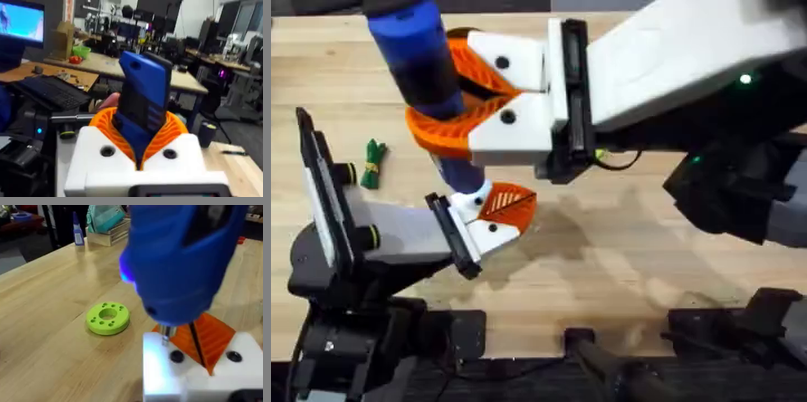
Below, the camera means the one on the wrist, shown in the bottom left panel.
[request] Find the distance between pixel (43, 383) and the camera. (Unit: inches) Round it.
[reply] 12 inches
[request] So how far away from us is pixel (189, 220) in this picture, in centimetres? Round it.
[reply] 8 centimetres
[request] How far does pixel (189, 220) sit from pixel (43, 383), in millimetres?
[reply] 327 millimetres
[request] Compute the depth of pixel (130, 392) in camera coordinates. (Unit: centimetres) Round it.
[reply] 30 centimetres
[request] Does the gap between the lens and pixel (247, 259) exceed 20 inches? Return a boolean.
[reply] true
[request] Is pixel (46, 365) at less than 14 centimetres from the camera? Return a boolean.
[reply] false
